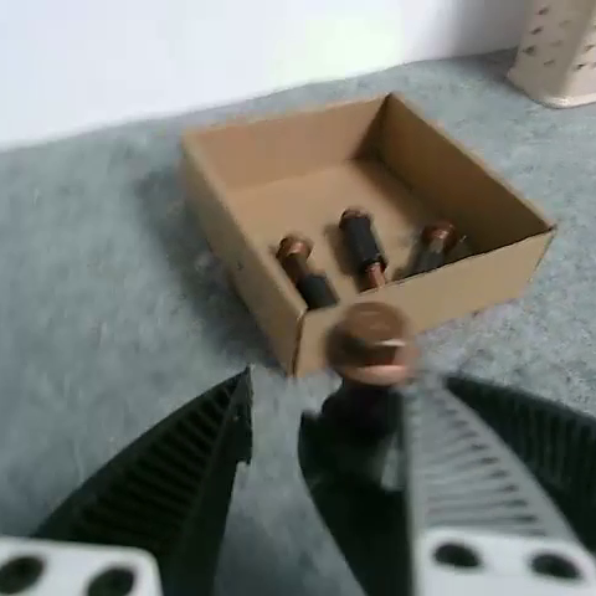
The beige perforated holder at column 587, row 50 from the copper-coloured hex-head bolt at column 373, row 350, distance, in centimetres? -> 43.8 cm
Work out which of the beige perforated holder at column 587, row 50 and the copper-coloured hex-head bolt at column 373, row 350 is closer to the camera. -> The copper-coloured hex-head bolt
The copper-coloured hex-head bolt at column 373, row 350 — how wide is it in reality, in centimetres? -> 1.8 cm
